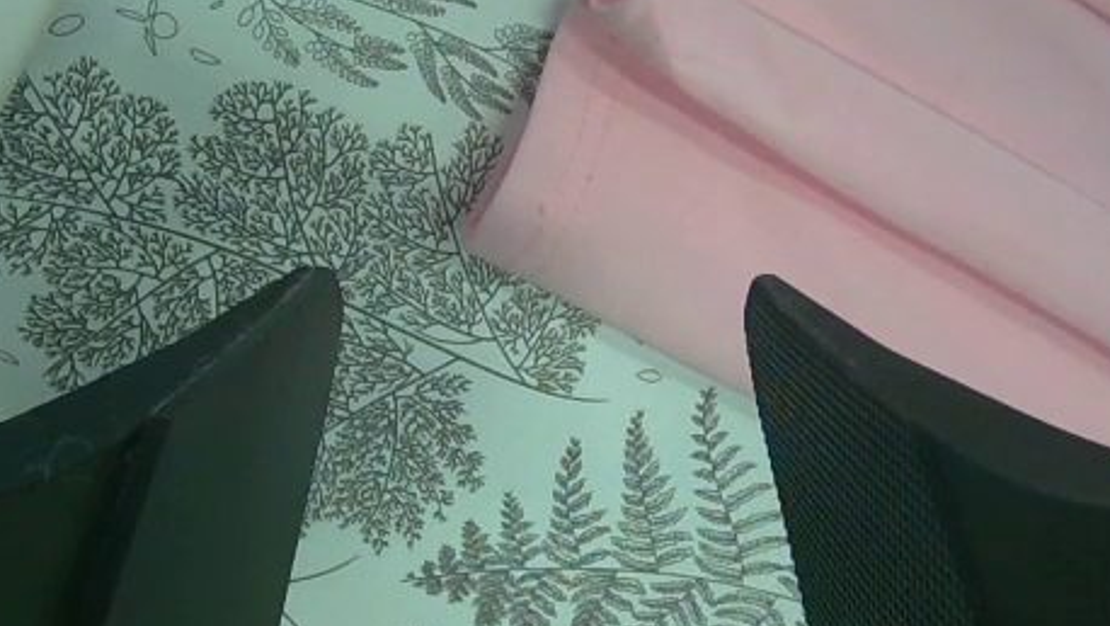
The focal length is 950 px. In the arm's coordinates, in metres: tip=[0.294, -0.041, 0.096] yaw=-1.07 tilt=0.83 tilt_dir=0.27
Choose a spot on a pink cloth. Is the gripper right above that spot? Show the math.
Pink cloth: at (953, 44)
Where the gripper would land: (457, 232)
Gap right in the image ≈ 0.130 m
Gap up in the image ≈ 0.046 m
Image right, in the arm's axes = (cos(yaw), sin(yaw)) = (cos(-1.07), sin(-1.07)) = (0.480, -0.877)
Image up, in the arm's axes = (-sin(yaw), cos(yaw)) = (0.877, 0.480)
Move = gap right × image right + gap up × image up = 0.130 × (0.480, -0.877) + 0.046 × (0.877, 0.480) = (0.103, -0.092) m
Goal = tip + move = (0.294, -0.041) + (0.103, -0.092) = (0.397, -0.133) m
Length of the move = √(0.103² + (-0.092)²) = 0.138 m
Lined up (within 0.02 m)? 0.138 ≥ 0.02, so no
